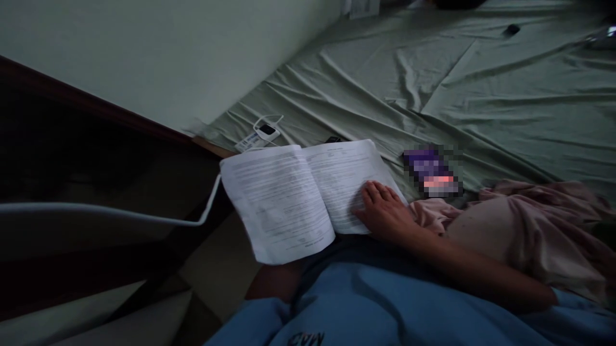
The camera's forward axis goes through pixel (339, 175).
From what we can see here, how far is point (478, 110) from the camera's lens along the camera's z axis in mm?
409

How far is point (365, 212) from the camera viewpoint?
1.064ft

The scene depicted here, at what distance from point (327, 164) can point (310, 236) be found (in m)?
0.21

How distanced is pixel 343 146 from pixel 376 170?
0.12 metres

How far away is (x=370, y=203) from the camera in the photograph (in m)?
0.32

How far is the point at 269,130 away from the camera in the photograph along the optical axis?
0.49 m

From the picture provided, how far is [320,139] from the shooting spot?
0.48m

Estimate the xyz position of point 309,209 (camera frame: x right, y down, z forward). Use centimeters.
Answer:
(-6.4, 9.5, 31.7)

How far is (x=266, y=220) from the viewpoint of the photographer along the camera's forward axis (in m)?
0.31

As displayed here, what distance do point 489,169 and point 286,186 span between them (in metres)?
0.46

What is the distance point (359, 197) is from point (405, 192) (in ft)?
0.36

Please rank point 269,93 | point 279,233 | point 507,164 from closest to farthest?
point 279,233, point 507,164, point 269,93

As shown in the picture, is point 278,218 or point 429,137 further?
point 429,137

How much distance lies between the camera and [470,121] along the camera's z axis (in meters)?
0.40

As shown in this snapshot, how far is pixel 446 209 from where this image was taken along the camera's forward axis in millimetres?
320

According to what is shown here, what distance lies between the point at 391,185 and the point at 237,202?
0.34 meters

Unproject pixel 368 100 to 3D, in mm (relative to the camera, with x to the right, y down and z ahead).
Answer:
(94, -325, 495)

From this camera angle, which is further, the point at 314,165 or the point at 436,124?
the point at 436,124

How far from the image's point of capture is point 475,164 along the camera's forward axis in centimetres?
35.0

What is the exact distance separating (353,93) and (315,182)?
44.2 cm

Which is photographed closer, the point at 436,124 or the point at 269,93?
the point at 436,124

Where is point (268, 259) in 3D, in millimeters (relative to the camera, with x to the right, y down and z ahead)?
(-139, 216, 293)

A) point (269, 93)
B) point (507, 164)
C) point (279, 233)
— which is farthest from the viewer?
point (269, 93)
